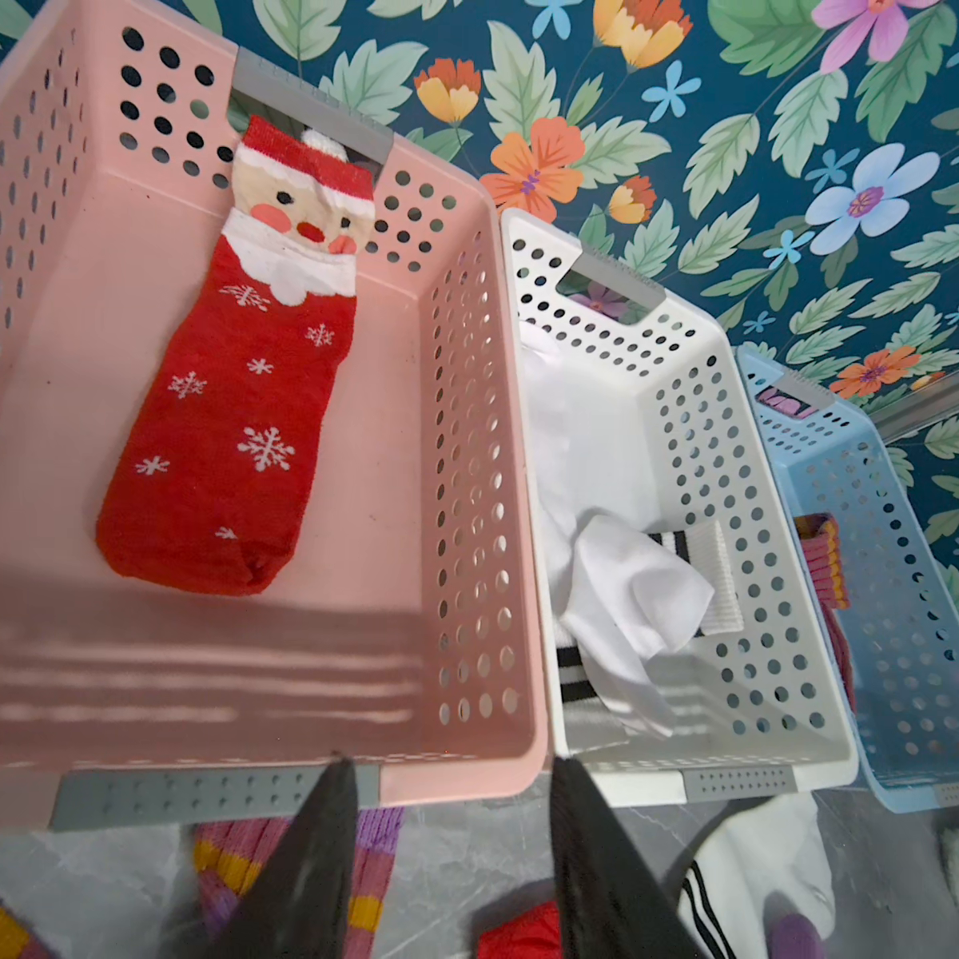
**For the gripper to distance itself from the red Santa sock, does it need to move left or right?
A: left B: right**
B: right

**Along the camera's axes, how far is it from the white basket at x=667, y=451 to the red Santa sock at x=204, y=507 in each of left/right, up/down and forward/back?
A: 10.8 inches left, 1.3 inches up, 7.7 inches back B: 10.8 inches right, 1.3 inches up, 7.7 inches back C: 10.8 inches right, 1.3 inches down, 7.7 inches back D: 10.8 inches left, 1.3 inches down, 7.7 inches back**
D: 10.8 inches left, 1.3 inches down, 7.7 inches back

